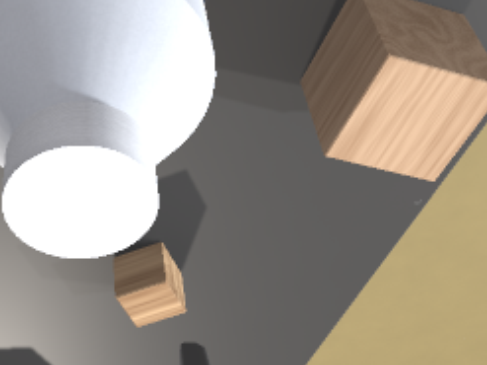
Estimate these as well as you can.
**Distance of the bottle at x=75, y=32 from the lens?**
The bottle at x=75, y=32 sits about 175 mm away.

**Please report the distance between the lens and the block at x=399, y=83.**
277 mm or so.

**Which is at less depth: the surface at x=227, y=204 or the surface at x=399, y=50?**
That's the surface at x=399, y=50.

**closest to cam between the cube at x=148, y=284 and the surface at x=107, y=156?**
That's the surface at x=107, y=156.

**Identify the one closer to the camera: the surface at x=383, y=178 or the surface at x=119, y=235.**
That's the surface at x=119, y=235.

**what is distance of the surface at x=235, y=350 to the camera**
Approximately 424 mm.

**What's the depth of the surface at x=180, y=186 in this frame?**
It's roughly 348 mm from the lens.

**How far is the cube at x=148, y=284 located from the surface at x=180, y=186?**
It's about 41 mm.

